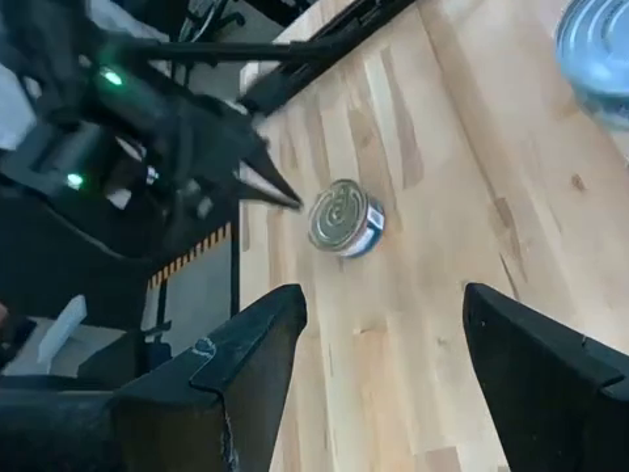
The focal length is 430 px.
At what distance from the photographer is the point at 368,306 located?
0.46m

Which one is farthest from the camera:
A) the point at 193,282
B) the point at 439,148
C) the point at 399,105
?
the point at 193,282

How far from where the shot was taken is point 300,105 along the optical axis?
0.69 meters

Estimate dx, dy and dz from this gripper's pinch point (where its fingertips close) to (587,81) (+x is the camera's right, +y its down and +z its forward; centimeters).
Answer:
(11.2, -9.2, 8.5)

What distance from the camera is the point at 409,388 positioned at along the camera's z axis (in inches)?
15.53

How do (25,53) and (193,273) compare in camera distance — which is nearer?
(25,53)

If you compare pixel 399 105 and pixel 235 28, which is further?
pixel 235 28

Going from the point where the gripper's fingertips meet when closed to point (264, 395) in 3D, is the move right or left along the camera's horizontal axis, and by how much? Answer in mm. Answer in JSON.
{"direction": "left", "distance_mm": 28}

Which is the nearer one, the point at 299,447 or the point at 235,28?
the point at 299,447

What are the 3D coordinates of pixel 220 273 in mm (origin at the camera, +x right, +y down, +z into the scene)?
(-456, 183, 2145)

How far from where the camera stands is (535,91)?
405mm

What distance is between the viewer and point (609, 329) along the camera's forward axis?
298 millimetres

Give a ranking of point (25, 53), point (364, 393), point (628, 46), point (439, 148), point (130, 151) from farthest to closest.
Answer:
point (439, 148) → point (364, 393) → point (130, 151) → point (25, 53) → point (628, 46)

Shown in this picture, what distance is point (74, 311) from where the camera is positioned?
1.36 metres

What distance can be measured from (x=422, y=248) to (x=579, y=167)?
0.16 meters

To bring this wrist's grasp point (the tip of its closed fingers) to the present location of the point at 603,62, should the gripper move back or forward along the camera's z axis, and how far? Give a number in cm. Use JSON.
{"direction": "forward", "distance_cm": 8.3}

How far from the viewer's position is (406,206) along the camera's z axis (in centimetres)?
46.9

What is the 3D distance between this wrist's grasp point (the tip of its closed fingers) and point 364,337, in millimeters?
355

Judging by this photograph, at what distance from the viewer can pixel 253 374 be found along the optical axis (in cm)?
7.0

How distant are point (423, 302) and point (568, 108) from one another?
227 millimetres

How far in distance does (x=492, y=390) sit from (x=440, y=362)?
31.4cm

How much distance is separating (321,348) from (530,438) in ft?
1.38

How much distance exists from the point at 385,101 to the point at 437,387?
358 mm

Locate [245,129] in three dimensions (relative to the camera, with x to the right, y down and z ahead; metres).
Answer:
(-0.055, -0.087, 0.350)

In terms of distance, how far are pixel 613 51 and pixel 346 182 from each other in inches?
12.60

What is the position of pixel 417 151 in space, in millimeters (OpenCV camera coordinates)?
(120, -98, 485)

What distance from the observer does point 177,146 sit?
1.165ft
